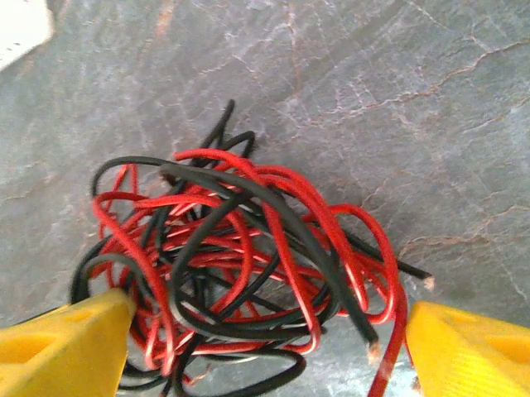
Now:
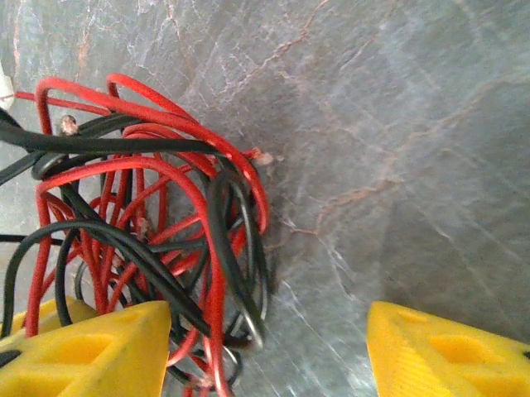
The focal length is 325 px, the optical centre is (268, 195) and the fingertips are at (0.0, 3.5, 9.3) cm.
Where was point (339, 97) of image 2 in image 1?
[453, 155]
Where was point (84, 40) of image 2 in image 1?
[170, 9]
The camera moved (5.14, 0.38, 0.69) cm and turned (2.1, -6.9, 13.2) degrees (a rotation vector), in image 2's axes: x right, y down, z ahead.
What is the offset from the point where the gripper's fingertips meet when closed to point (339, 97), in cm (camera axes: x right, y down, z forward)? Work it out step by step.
Match in image 1: (453, 155)
Lens distortion: small
Without the rotation = (453, 155) rotated by (-2.1, 6.9, -13.2) degrees = (493, 116)
Shift in x = 493 - 339 = 154 px
Pixels from centre = 493 - 268 = 225 px
Depth = (focal length · move right - pixels from centre · move ahead) / shift = (325 · 5.14 - 225 · 0.69) / 154 = (1670.5 - 155.25) / 154 = 1515.25 / 154 = 9.8 cm
Right of the camera = (x - centre x) · depth / focal length = (339 - 268) · 9.8 / 325 = 2.1 cm
Down from the camera = (y - centre y) · depth / focal length = (97 - 195) · 9.8 / 325 = -3.0 cm
Offset = (right, down, depth) - fingertips = (2.1, -3.0, 9.8) - (0.0, 3.5, 9.3) = (2.1, -6.5, 0.5) cm
Between the fingers? no
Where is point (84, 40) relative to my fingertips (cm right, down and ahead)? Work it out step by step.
Match in image 1: (170, 9)
Lens distortion: small
Without the rotation = (170, 9) rotated by (-2.1, 6.9, -13.2) degrees = (176, 52)
Shift in x = 176 - 84 = 92 px
Pixels from centre = 176 - 268 = -92 px
Depth = (focal length · move right - pixels from centre · move ahead) / shift = (325 · 5.14 - (-92) · 0.69) / 92 = (1670.5 - (-63.48)) / 92 = 1733.98 / 92 = 18.8 cm
Right of the camera ≈ -10.8 cm
Down from the camera ≈ -9.1 cm
Offset = (right, down, depth) - fingertips = (-10.8, -9.1, 18.8) - (0.0, 3.5, 9.3) = (-10.8, -12.6, 9.5) cm
Between the fingers? no
